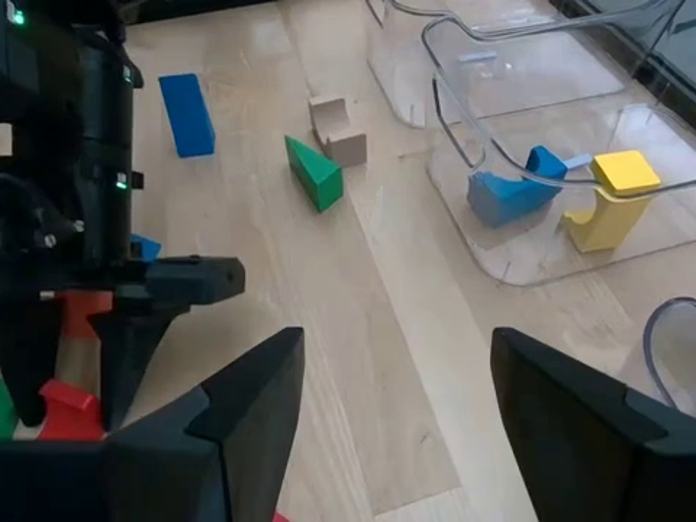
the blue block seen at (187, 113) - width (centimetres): 3
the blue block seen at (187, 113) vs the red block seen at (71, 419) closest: red block
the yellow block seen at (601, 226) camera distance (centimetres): 31
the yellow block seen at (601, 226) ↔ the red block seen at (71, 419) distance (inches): 13
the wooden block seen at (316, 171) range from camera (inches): 13
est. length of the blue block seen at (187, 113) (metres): 0.06
